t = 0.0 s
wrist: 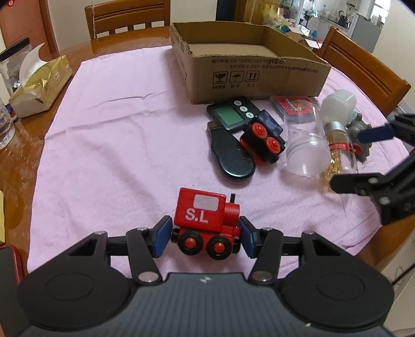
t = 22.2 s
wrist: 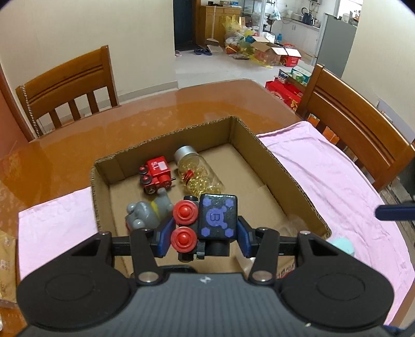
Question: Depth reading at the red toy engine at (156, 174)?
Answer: 11.0 inches

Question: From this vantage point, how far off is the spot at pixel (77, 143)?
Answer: 14.8 inches

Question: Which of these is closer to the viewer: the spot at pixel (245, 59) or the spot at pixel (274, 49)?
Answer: the spot at pixel (274, 49)

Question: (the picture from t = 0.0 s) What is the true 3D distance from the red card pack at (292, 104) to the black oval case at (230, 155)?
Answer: 6.3 inches

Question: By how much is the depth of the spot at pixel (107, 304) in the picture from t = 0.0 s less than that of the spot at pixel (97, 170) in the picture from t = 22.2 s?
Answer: 8.7 inches

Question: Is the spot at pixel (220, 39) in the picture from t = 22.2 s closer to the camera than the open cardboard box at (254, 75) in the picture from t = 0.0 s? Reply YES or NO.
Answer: NO

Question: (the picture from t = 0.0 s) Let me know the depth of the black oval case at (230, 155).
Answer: 7.9 inches

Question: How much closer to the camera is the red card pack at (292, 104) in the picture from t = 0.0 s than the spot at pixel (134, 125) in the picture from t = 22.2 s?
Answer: 5.8 inches

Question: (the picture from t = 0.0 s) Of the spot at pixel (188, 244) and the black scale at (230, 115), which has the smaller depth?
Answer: the spot at pixel (188, 244)

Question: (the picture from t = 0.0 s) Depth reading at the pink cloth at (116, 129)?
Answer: 8.9 inches

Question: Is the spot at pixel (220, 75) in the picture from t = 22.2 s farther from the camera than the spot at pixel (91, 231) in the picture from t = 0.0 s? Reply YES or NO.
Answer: YES

